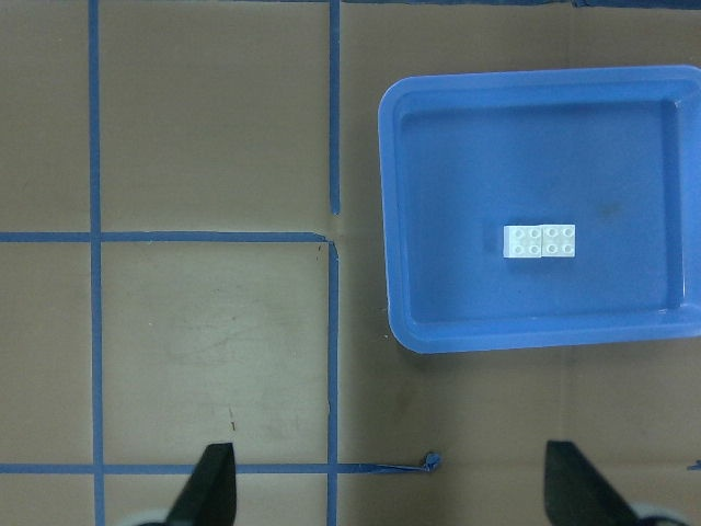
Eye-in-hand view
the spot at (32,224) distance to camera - 510 millimeters
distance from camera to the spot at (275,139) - 512 millimeters
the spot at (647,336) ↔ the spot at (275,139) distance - 417 millimeters
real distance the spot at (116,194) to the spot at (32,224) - 90 millimeters
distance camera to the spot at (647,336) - 498 millimeters
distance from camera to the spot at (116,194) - 511 millimeters
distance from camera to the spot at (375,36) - 510 millimeters
